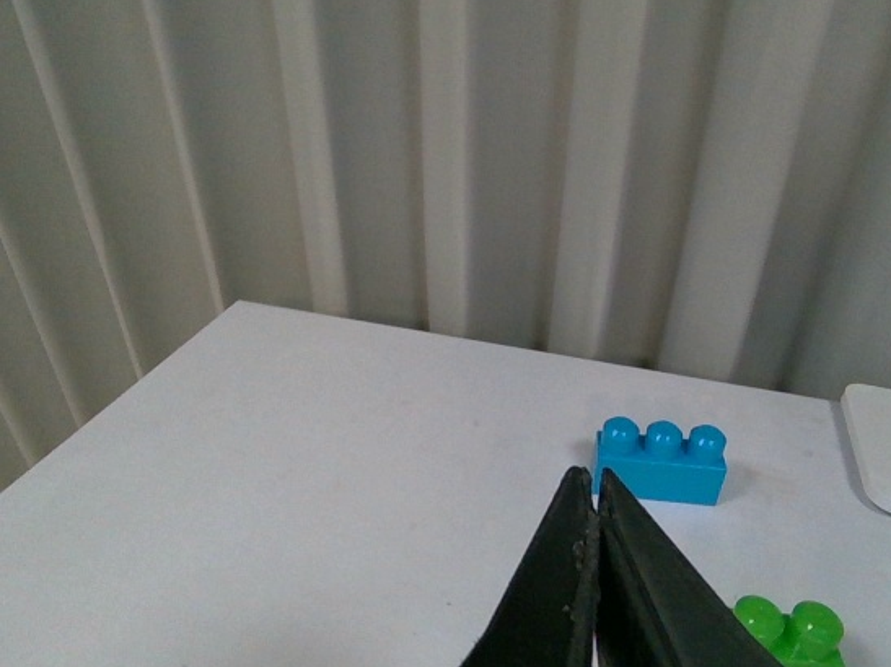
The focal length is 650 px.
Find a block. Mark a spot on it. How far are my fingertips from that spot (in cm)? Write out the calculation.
Where the fingertips would meet: at (586, 486), depth ≈ 10.2 cm
Block: at (663, 466), depth ≈ 47.9 cm
Forward = object depth - fingertip depth = 47.9 - 10.2 = 37.7 cm
Right of the fingertips ≈ 9.5 cm
Down from the fingertips ≈ 5.3 cm
Total distance = √(forward² + right² + down²) = √(37.7² + 9.5² + 5.3²) = 39.2 cm
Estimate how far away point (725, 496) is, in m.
0.51
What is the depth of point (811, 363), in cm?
69.7
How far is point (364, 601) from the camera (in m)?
0.41
